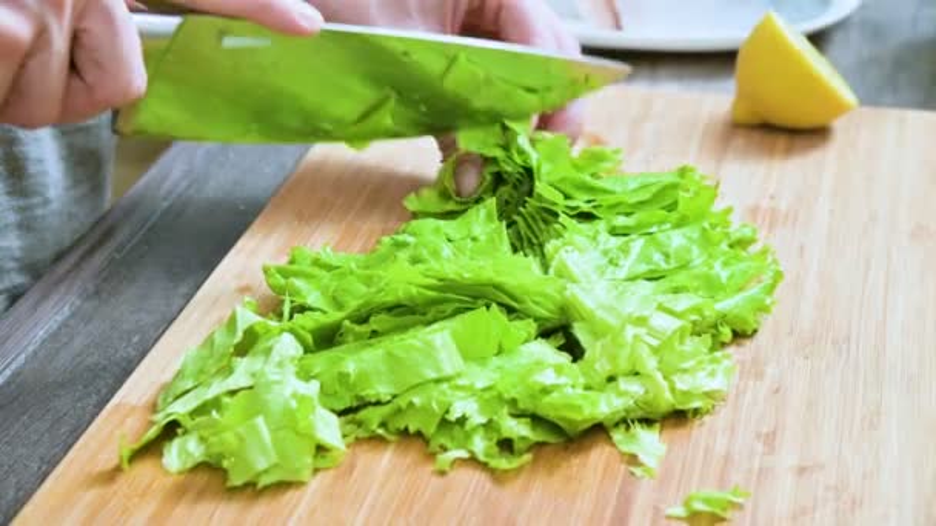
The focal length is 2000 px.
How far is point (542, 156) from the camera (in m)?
0.833
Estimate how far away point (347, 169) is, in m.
0.878
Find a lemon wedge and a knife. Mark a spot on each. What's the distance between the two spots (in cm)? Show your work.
Lemon wedge: pixel (787, 80), depth: about 88.5 cm
Knife: pixel (340, 83), depth: about 81.7 cm
Gap across the image: about 19.3 cm
Depth gap = 88.5 - 81.7 = 6.8 cm
Total distance = sqrt(gap across the image^2 + depth gap^2) = sqrt(19.3^2 + 6.8^2) = 20.5 cm
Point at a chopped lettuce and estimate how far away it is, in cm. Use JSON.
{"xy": [482, 323], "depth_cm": 72.3}
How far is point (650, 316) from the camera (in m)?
0.730
